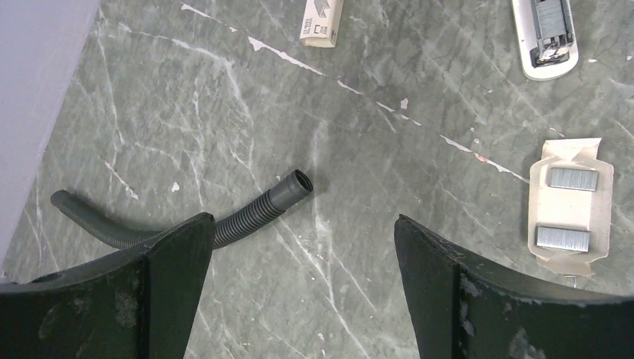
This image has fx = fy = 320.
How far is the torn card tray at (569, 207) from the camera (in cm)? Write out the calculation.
Real size ≈ 8.3 cm
Edges: (567, 274), (573, 139)
Size in the image = sqrt((573 - 567)^2 + (274 - 139)^2) = 135 px
Distance from the camera = focal length * real size / size in the image = 320 * 8.3 / 135 = 19.7 cm
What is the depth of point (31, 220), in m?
0.495
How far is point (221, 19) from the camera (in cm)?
34.2
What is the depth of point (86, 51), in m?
0.450
